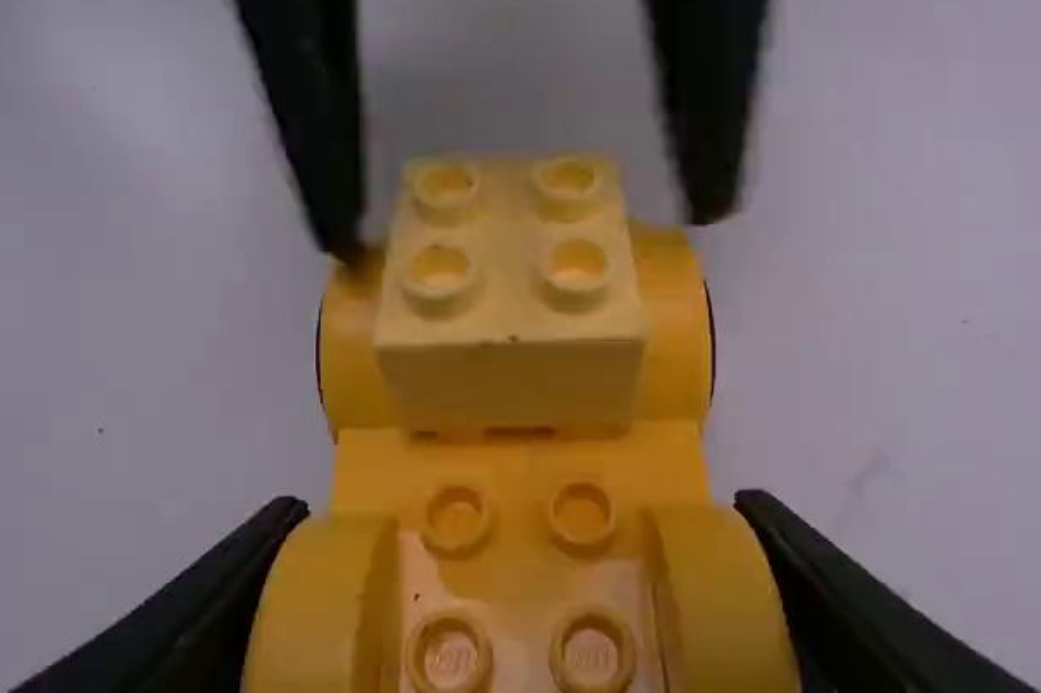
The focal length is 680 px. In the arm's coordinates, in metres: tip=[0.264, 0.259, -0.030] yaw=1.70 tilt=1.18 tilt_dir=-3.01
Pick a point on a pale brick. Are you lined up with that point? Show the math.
Pale brick: pixel (512, 366)
Where the gripper would land if lowered straight down: (527, 534)
Gap right in the image ≈ -0.002 m
Gap up in the image ≈ 0.010 m
Image right, in the arm's axes = (cos(yaw), sin(yaw)) = (cos(1.70), sin(1.70)) = (-0.129, 0.992)
Image up, in the arm's axes = (-sin(yaw), cos(yaw)) = (-0.992, -0.129)
Move = gap right * image right + gap up * image up = -0.002 * (-0.129, 0.992) + 0.010 * (-0.992, -0.129) = (-0.010, -0.003) m
Target = tip + move = (0.264, 0.259) + (-0.010, -0.003) = (0.254, 0.256) m
Length of the move = sqrt((-0.010)^2 + (-0.003)^2) = 0.010 m
Lined up (within 0.02 m)? 0.010 < 0.02, so yes
